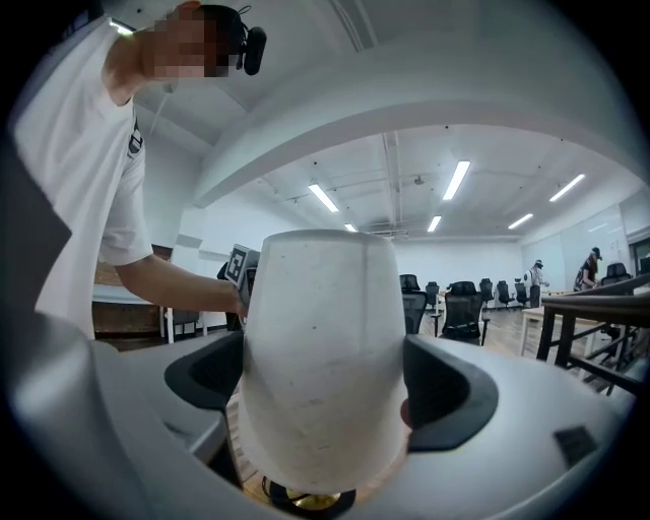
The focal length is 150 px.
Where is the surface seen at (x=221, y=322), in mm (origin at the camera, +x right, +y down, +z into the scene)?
(-1926, 1202, 2473)

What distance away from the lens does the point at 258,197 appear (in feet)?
10.668

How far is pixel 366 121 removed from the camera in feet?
2.637

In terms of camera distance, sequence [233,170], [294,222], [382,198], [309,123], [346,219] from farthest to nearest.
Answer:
[346,219] → [294,222] → [382,198] → [233,170] → [309,123]

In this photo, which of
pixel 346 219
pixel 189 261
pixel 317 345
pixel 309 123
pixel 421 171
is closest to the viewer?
pixel 317 345

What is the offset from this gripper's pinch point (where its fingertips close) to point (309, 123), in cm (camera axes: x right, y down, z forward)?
(-10.5, -107.4, 83.0)

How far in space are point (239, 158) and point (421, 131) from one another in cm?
267.0

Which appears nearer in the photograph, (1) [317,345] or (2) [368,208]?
(1) [317,345]

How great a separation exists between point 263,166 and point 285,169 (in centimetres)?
179.9

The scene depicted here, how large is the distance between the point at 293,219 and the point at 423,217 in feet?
14.421

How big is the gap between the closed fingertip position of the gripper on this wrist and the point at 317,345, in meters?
0.029

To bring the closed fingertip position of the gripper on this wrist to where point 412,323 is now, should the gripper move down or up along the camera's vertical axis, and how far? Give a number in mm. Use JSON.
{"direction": "down", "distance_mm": 600}

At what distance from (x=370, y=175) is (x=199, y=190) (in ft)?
10.315

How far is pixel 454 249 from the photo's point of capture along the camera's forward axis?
437.1cm

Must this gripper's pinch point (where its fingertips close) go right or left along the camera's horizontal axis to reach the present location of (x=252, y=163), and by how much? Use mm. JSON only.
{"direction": "left", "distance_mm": 667}

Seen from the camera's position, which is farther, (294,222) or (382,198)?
(294,222)

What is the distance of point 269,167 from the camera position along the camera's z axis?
130.6 cm

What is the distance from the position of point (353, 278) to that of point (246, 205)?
354.7cm

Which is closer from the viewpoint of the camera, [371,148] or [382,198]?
[371,148]

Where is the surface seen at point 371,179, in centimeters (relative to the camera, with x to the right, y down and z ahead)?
(101.4, -171.6, 302.9)

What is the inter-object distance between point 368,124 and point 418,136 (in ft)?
6.473

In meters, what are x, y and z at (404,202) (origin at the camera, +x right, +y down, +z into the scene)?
(2.316, -1.618, 3.993)

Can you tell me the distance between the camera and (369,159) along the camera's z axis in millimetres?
2492

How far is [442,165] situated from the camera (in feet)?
7.788

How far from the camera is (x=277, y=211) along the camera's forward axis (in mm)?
3820

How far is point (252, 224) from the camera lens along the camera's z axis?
3.165 m

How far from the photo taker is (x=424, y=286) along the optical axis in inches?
186.83
